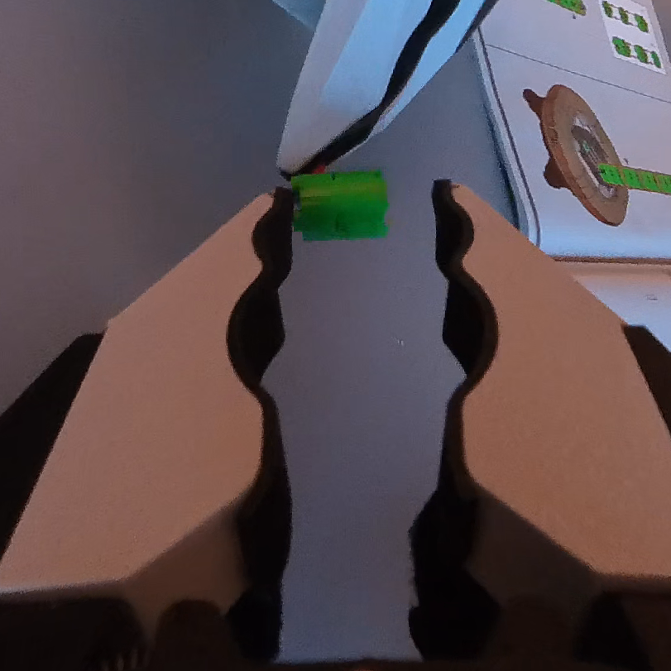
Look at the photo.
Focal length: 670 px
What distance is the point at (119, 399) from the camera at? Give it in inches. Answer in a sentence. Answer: From the viewpoint of this photo, the point at (119, 399) is 3.4in away.
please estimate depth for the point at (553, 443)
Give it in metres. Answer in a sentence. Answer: The point at (553, 443) appears at a camera distance of 0.078m.
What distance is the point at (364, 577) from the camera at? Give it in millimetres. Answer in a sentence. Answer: The distance from the camera to the point at (364, 577) is 190mm.
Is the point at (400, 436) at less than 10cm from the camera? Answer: nope
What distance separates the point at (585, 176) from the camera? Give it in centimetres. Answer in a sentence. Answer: The point at (585, 176) is at a depth of 28.7cm.
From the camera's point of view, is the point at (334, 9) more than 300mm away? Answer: nope
